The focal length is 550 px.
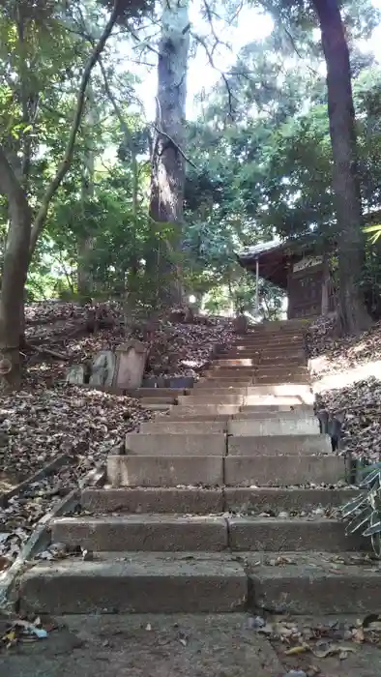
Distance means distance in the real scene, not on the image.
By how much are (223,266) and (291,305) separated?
2.50 m

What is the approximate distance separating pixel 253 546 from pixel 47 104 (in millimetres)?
8535

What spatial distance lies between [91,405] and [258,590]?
4.58 meters

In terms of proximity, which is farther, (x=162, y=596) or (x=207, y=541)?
(x=207, y=541)

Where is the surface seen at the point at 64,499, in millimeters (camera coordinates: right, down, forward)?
(-834, 1064, 3643)

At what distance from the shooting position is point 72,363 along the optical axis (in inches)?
368

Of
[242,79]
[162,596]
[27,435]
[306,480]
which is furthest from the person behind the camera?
[242,79]

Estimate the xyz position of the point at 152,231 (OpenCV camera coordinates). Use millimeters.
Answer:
(-650, -1817, 9375)

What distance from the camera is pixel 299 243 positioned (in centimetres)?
1142

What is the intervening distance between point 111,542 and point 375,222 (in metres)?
8.43

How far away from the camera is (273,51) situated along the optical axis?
14.3 metres

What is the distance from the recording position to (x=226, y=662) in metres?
2.15

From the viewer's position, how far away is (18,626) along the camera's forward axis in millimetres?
2432

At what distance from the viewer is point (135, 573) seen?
2660 mm

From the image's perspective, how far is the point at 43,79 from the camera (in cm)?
804

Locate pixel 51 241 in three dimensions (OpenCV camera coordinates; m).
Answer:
(-3.37, -2.36, 13.38)

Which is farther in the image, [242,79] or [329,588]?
[242,79]

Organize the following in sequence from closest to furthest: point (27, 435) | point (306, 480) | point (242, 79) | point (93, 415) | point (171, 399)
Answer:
point (306, 480), point (27, 435), point (93, 415), point (171, 399), point (242, 79)

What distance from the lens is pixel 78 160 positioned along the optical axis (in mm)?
10641

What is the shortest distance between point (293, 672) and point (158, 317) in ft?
27.5

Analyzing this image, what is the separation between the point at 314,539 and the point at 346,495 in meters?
0.52

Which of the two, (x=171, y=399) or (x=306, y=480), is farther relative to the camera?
(x=171, y=399)

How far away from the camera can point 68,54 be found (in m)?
8.30
